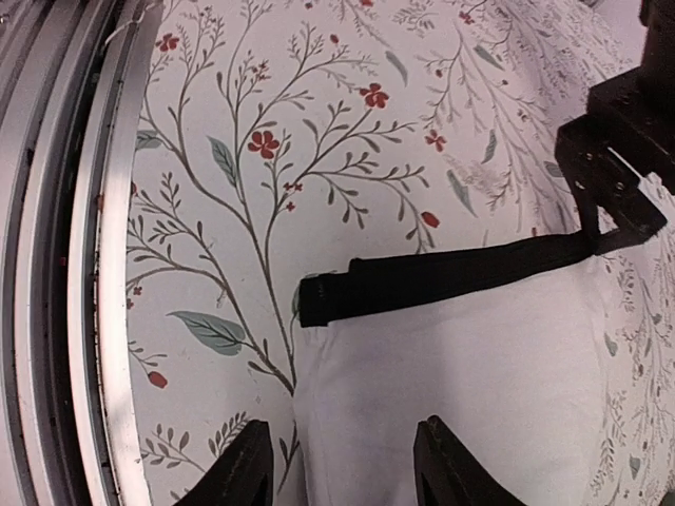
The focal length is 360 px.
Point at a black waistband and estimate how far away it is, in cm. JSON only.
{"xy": [378, 285], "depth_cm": 16.7}
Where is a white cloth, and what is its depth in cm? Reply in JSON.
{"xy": [502, 361], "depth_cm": 17.0}
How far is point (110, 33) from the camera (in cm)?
17.0
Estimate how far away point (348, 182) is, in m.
0.181
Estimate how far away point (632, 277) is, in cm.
25.1
